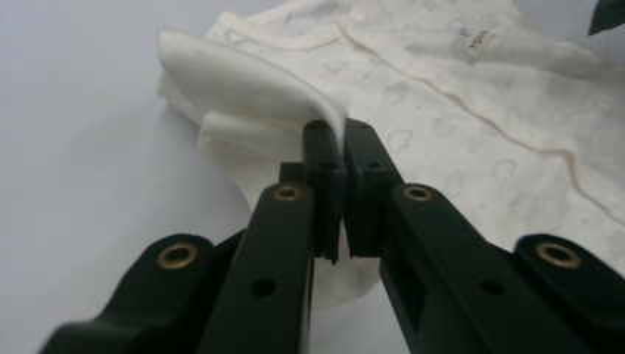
| estimated depth of pixel <442, 56> | 22.8 cm. |
| estimated depth of pixel <53, 317> | 12.9 cm. |
| depth to the folded-up sleeve located at <251, 95> | 11.2 cm. |
| est. distance the folded-up sleeve located at <251, 95> to pixel <333, 127> | 3.1 cm. |
| pixel <174, 177> observed depth | 16.2 cm. |
| camera range to pixel <404, 28> | 23.5 cm. |
| pixel <618, 129> depth value | 22.1 cm. |
| depth at pixel <543, 34> | 25.7 cm. |
